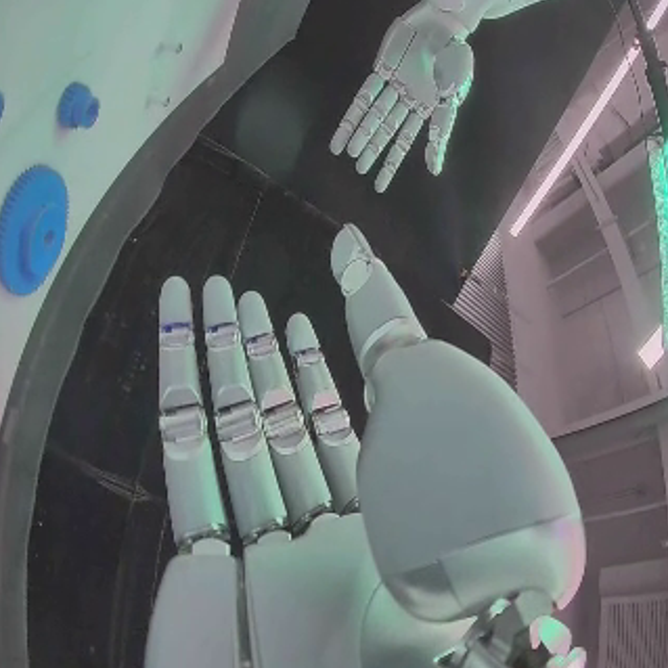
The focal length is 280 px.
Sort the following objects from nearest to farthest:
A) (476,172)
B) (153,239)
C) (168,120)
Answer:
(168,120) < (153,239) < (476,172)

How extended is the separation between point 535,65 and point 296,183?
104.0 cm

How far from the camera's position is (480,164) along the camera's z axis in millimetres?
989

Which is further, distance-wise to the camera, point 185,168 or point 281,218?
point 281,218

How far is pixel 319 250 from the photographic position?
35.15 inches

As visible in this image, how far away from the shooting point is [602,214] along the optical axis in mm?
1595

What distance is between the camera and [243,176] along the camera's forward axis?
0.812 meters

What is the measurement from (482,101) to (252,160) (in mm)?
872

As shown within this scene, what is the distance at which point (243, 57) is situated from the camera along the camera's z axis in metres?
0.366

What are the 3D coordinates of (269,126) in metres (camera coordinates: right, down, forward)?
(-0.221, -0.514, 0.798)

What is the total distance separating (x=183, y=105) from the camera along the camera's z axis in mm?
273

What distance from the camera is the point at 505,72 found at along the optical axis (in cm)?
78.8

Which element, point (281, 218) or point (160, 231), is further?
point (281, 218)

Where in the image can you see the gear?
(30, 227)

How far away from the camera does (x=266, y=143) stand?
2.655 feet

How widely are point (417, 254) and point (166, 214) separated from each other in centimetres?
86.8

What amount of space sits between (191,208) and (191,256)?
4.22 inches

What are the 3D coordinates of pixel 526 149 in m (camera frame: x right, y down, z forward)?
(0.819, -0.675, 0.952)
